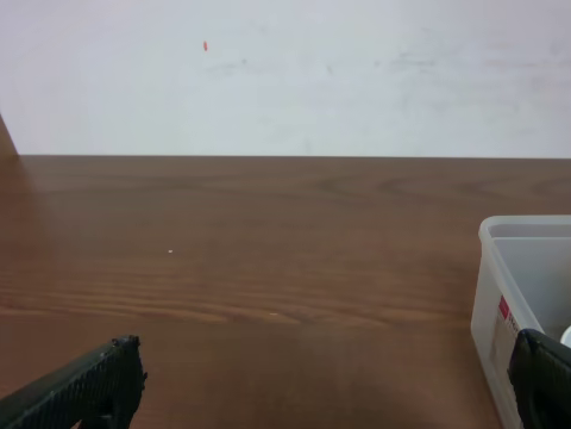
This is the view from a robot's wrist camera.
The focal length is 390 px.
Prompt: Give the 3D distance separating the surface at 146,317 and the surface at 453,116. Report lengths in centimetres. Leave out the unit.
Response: 46.7

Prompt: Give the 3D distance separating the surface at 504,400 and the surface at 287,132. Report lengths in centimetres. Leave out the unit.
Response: 44.6

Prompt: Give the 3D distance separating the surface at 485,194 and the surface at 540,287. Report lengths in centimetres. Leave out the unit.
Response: 23.0

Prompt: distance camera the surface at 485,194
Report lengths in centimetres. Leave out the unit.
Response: 47.8

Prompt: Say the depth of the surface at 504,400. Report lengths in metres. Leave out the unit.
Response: 0.228

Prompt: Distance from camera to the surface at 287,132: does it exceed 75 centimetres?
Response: nope

